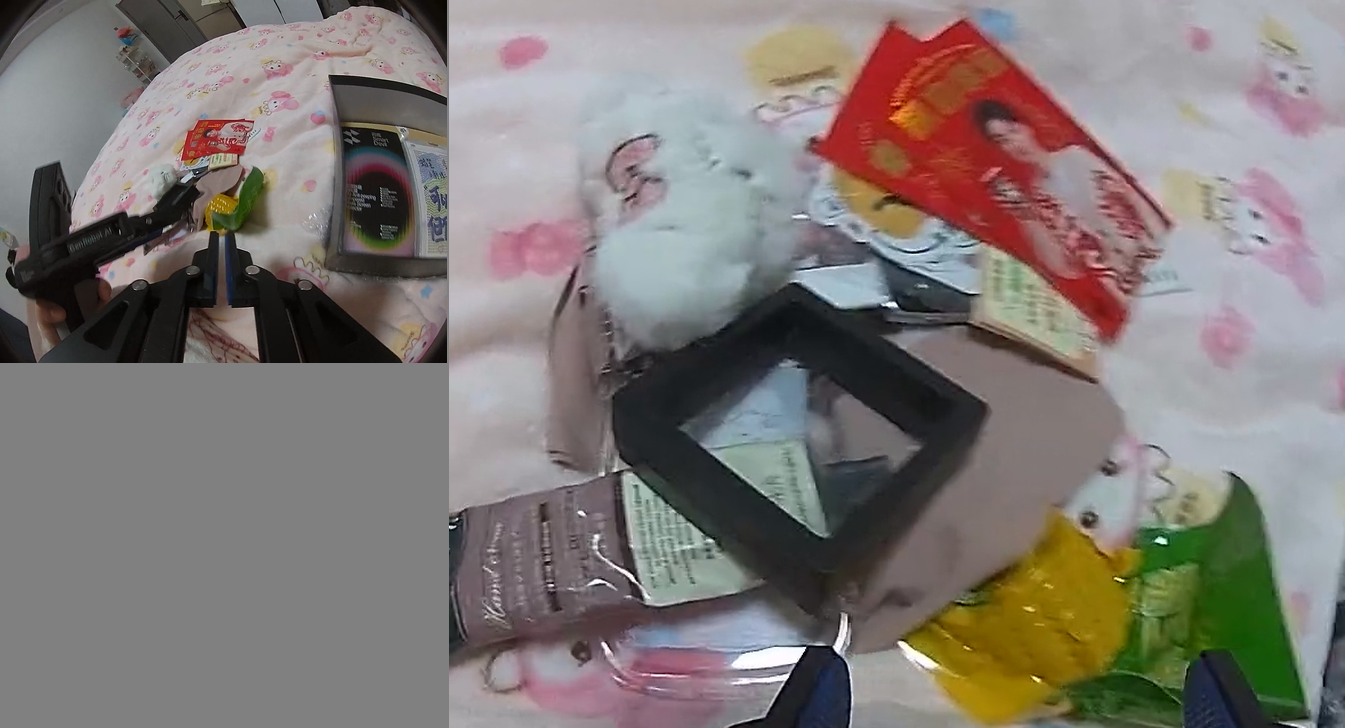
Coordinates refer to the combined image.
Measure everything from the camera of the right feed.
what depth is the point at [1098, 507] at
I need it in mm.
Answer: 221 millimetres
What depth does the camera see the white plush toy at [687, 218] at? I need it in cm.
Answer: 17.0 centimetres
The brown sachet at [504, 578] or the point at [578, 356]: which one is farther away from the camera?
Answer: the point at [578, 356]
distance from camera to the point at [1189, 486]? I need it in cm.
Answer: 23.9 centimetres
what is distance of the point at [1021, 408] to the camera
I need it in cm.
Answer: 22.6 centimetres
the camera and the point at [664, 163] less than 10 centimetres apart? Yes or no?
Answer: no
